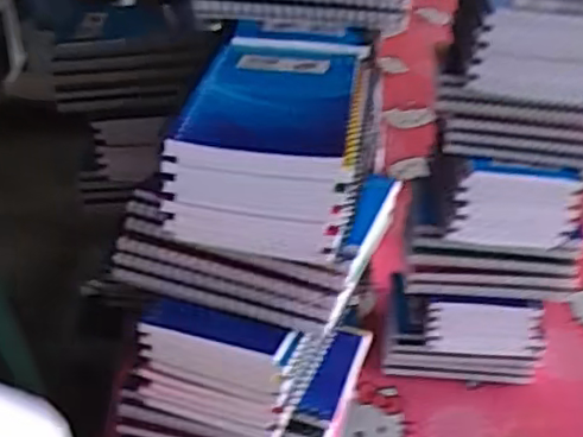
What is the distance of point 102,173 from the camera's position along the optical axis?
2.119 ft

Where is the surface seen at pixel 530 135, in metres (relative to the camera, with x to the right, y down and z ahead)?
(0.174, -0.060, 0.543)

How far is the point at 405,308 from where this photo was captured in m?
0.694

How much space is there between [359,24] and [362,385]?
13.35 inches

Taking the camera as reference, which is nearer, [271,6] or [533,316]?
[271,6]

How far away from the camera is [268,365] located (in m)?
0.394

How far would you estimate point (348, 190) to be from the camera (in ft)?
1.131

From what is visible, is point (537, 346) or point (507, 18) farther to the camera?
point (537, 346)

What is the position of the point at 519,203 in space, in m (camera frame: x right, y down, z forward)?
(0.166, -0.011, 0.542)

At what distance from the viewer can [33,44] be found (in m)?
2.712

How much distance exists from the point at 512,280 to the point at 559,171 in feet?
0.336

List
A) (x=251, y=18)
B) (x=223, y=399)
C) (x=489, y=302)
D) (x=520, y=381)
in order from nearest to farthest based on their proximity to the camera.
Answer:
(x=223, y=399) → (x=251, y=18) → (x=489, y=302) → (x=520, y=381)

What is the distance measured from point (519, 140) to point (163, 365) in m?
0.302

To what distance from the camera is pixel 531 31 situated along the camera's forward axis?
0.485 meters

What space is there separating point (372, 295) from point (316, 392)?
0.340 metres

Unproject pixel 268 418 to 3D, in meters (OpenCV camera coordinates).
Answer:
(-0.012, 0.110, 0.413)

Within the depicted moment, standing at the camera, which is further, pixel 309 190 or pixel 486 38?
pixel 486 38

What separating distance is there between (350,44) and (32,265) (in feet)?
4.546

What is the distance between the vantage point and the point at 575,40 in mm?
484

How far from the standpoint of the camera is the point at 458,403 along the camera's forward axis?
0.661m

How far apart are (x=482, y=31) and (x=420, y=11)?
39.99 inches

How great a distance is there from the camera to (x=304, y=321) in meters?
0.407

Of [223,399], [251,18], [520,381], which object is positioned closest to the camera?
[223,399]
